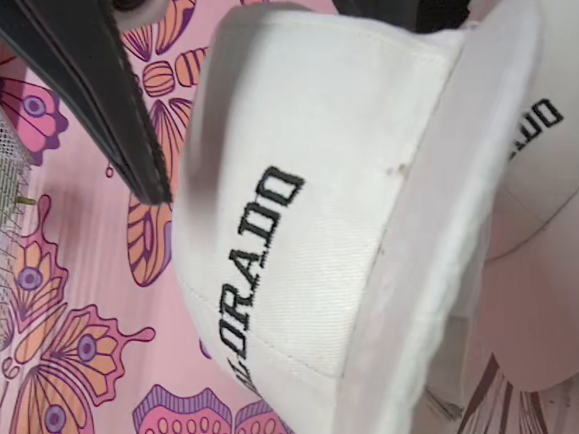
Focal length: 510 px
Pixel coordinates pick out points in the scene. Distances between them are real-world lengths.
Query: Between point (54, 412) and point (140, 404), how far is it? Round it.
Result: Somewhere around 8 centimeters.
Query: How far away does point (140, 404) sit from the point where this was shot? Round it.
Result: Roughly 53 centimeters from the viewpoint.
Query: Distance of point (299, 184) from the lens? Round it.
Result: It's roughly 12 centimeters from the lens.
